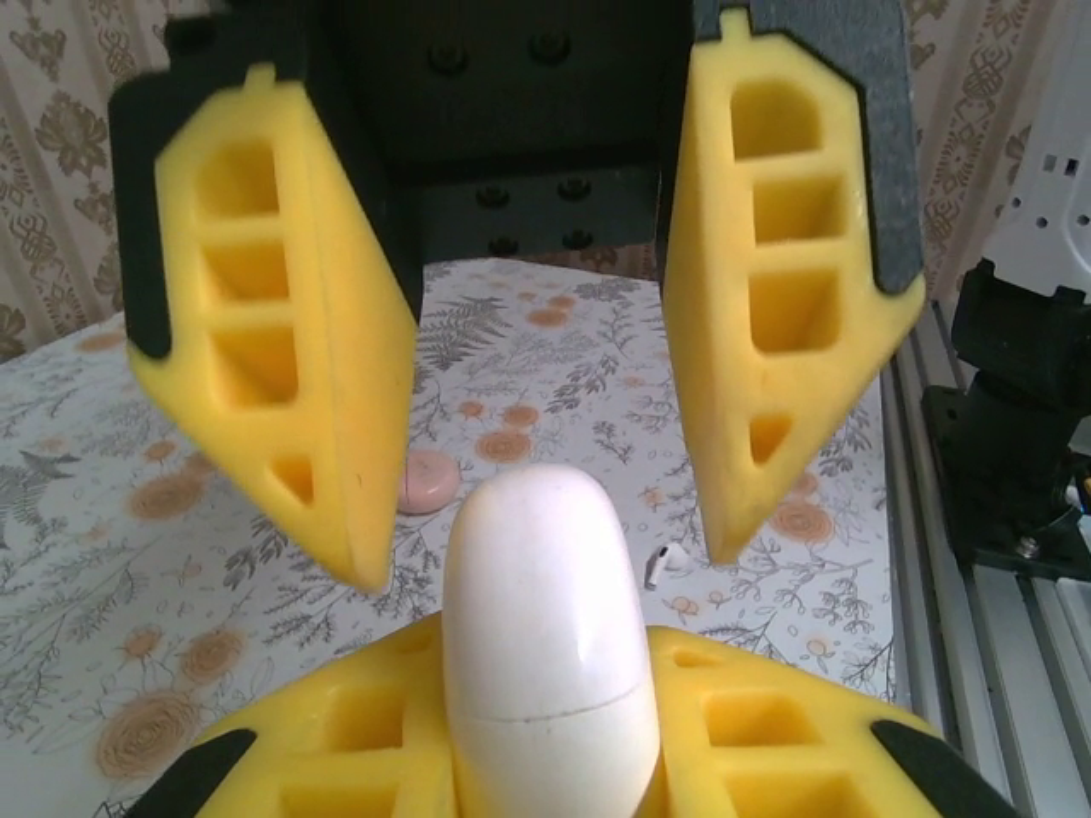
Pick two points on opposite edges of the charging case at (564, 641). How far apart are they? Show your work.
Actual size ~ 1.9 cm
Opposite edges: (443, 651), (645, 635)
Size in the image = sqrt((645 - 443)**2 + (651 - 635)**2) = 203 px
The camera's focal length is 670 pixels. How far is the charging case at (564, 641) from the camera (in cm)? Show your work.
Depth = focal length * actual size / size in the image = 670 * 1.9 / 203 = 6.3 cm
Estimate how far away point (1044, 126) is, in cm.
32.4
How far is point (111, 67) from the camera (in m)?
0.621
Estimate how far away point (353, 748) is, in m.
0.070
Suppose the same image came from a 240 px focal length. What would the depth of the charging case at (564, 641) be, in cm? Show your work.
Depth = focal length * actual size / size in the image = 240 * 1.9 / 203 = 2.2 cm
